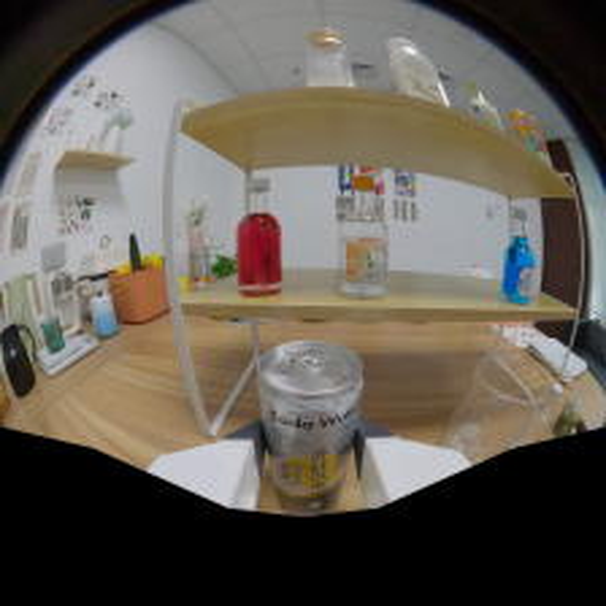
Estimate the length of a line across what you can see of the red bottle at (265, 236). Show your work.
True span: about 3.3 cm
Opposite edges: (239, 236), (280, 236)
Span in the image = 280 - 239 = 41 px
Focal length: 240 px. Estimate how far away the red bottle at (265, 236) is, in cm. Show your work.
Depth = focal length * true span / span in the image = 240 * 3.3 / 41 = 19.3 cm
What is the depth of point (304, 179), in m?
1.801
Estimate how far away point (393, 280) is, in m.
0.261
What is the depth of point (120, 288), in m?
0.518
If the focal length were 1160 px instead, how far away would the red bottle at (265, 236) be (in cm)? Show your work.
Depth = focal length * true span / span in the image = 1160 * 3.3 / 41 = 93.4 cm
